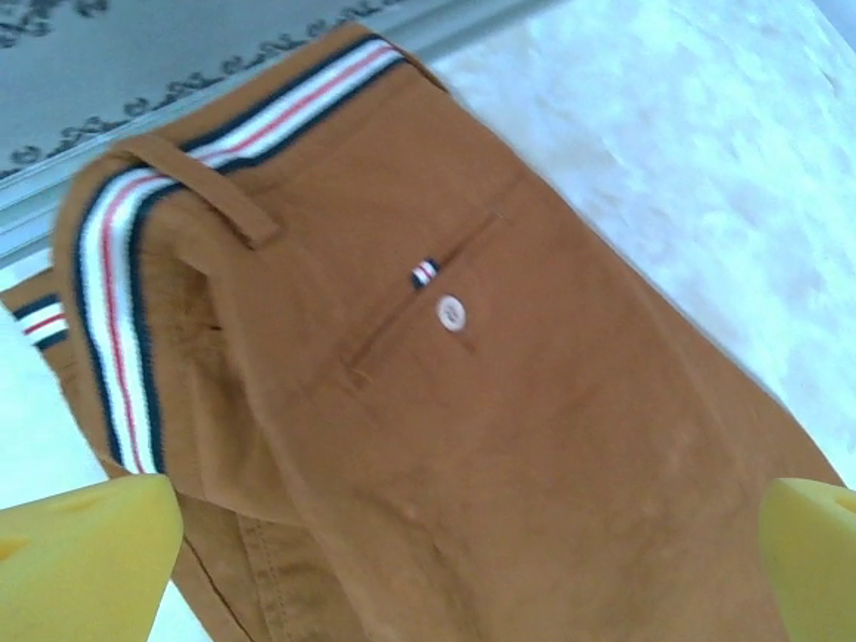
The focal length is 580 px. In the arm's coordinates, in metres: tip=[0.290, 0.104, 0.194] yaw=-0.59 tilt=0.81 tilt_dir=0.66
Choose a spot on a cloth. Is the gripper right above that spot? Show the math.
Cloth: pixel (518, 422)
Spot straight below the gripper: (364, 491)
Offset right in the picture: about 0.070 m
Offset up in the picture: about 0.028 m
Picture right, in the arm's axes = (cos(yaw), sin(yaw)) = (cos(-0.59), sin(-0.59)) = (0.831, -0.556)
Picture up, in the arm's axes = (-sin(yaw), cos(yaw)) = (0.556, 0.831)
Move = offset right * picture right + offset up * picture up = 0.070 * (0.831, -0.556) + 0.028 * (0.556, 0.831) = (0.074, -0.016) m
New position = tip + move = (0.290, 0.104) + (0.074, -0.016) = (0.364, 0.088) m
Distance to move = sqrt(0.074^2 + (-0.016)^2) = 0.076 m
Lined up (within 0.02 m)? 0.076 >= 0.02, so no
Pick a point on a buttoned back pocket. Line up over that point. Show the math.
Buttoned back pocket: pixel (453, 315)
Spot straight below the gripper: (364, 491)
Offset right in the picture: about 0.037 m
Offset up in the picture: about 0.071 m
Picture right, in the arm's axes = (cos(yaw), sin(yaw)) = (cos(-0.59), sin(-0.59)) = (0.831, -0.556)
Picture up, in the arm's axes = (-sin(yaw), cos(yaw)) = (0.556, 0.831)
Move = offset right * picture right + offset up * picture up = 0.037 * (0.831, -0.556) + 0.071 * (0.556, 0.831) = (0.070, 0.038) m
New position = tip + move = (0.290, 0.104) + (0.070, 0.038) = (0.360, 0.142) m
Distance to move = sqrt(0.070^2 + 0.038^2) = 0.080 m
Lined up before the move (within 0.02 m)? 0.080 >= 0.02, so no
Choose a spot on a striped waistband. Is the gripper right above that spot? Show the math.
Striped waistband: pixel (126, 305)
Spot straight below the gripper: (364, 491)
Offset right in the picture: about -0.077 m
Offset up in the picture: about 0.054 m
Picture right, in the arm's axes = (cos(yaw), sin(yaw)) = (cos(-0.59), sin(-0.59)) = (0.831, -0.556)
Picture up, in the arm's axes = (-sin(yaw), cos(yaw)) = (0.556, 0.831)
Move = offset right * picture right + offset up * picture up = -0.077 * (0.831, -0.556) + 0.054 * (0.556, 0.831) = (-0.034, 0.088) m
New position = tip + move = (0.290, 0.104) + (-0.034, 0.088) = (0.256, 0.192) m
Distance to move = sqrt((-0.034)^2 + 0.088^2) = 0.094 m
Lined up (within 0.02 m)? 0.094 >= 0.02, so no
